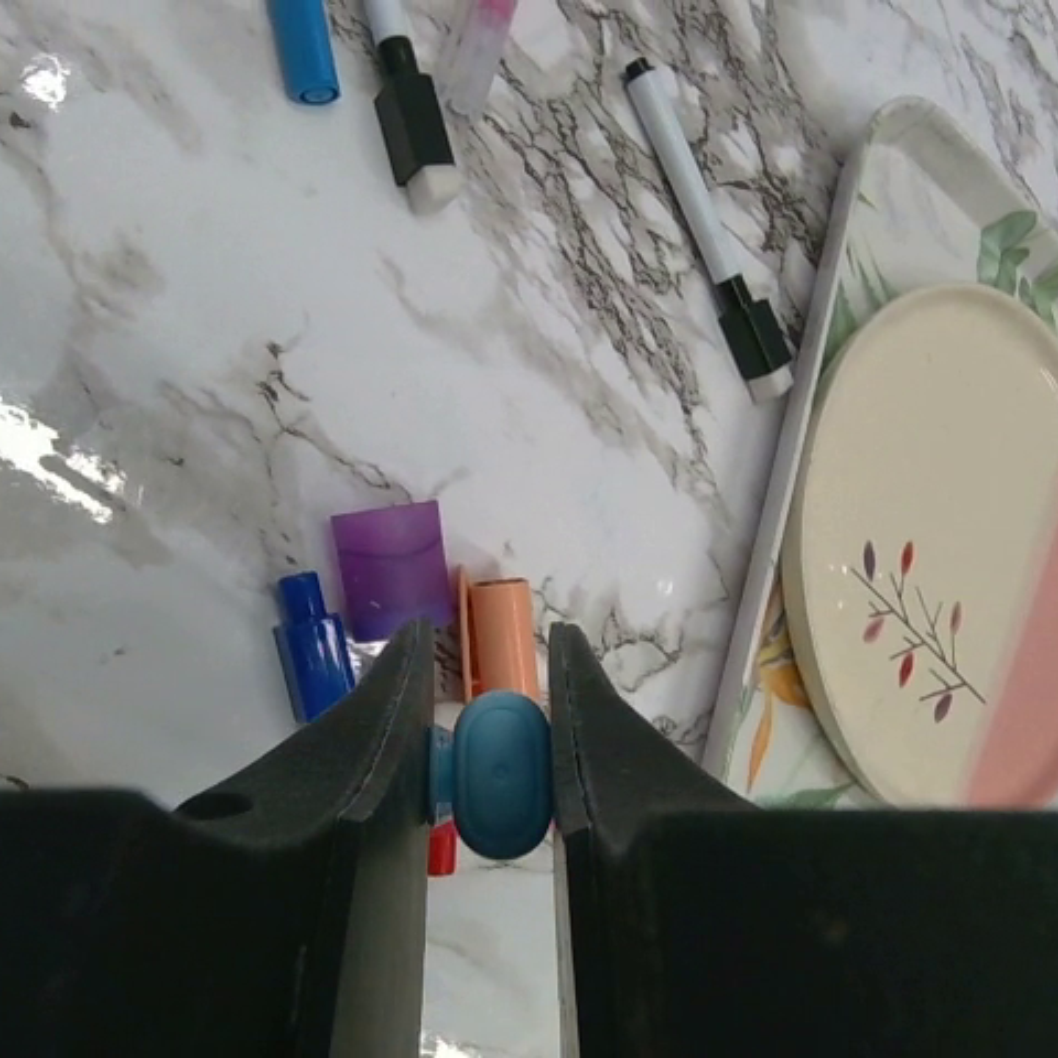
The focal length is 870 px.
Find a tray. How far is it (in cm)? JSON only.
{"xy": [924, 214], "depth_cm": 34.5}
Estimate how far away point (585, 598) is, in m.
0.247
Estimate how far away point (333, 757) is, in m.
0.090
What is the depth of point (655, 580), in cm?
26.2
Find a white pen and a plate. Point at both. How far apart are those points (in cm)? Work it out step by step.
White pen: at (748, 325), depth ≈ 27.5 cm
Plate: at (955, 563), depth ≈ 32.6 cm
Gap across the image ≈ 12.0 cm
Depth gap = 32.6 - 27.5 = 5.1 cm
Total distance = √(gap across the image² + depth gap²) = √(12.0² + 5.1²) = 13.0 cm
